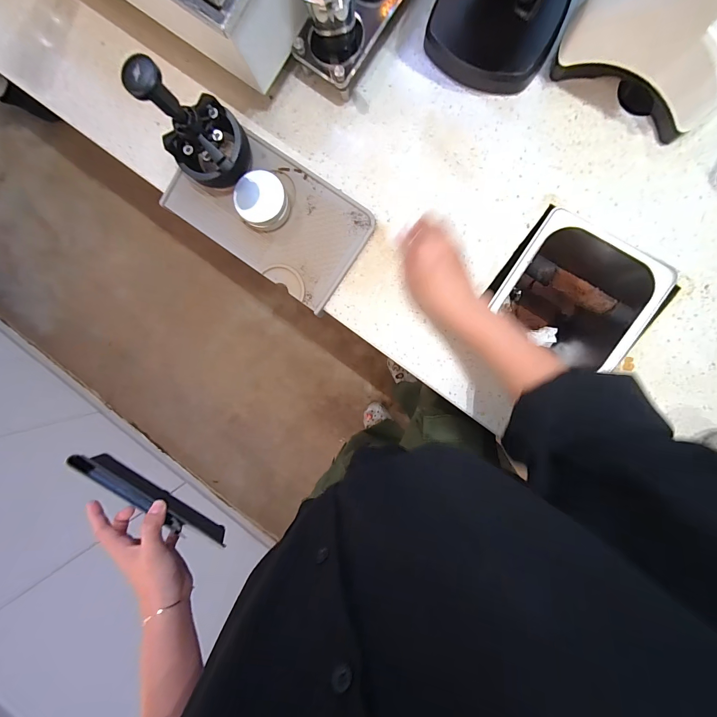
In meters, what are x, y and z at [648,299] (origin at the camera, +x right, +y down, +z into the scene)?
(0.333, -0.068, 0.378)

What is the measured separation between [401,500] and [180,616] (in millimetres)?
282

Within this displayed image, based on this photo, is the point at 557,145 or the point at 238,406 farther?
the point at 238,406

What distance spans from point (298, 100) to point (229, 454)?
120.7 centimetres

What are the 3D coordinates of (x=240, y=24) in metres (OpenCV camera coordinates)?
(-0.116, -0.326, 0.321)

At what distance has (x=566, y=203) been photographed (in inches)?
15.17

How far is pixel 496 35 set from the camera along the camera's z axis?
37.0 centimetres

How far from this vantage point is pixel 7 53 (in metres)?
0.448

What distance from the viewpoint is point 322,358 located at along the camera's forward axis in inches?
48.31

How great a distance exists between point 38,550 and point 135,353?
756 millimetres

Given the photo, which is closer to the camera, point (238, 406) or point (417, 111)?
point (417, 111)

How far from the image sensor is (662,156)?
369 mm

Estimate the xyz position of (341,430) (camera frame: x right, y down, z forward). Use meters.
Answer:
(-0.064, 0.273, 1.255)

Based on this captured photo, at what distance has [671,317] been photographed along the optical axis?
1.240ft

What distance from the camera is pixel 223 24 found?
1.005ft

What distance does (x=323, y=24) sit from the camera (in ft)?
1.143

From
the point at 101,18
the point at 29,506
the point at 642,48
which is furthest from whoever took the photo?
the point at 29,506

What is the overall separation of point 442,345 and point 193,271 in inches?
46.84

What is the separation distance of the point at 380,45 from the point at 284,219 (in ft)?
0.770

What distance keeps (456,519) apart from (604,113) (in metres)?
0.466

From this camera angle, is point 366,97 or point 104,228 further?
point 104,228

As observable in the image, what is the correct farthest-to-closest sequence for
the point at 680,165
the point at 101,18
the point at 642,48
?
the point at 101,18
the point at 680,165
the point at 642,48

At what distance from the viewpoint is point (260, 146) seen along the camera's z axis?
42.2 centimetres
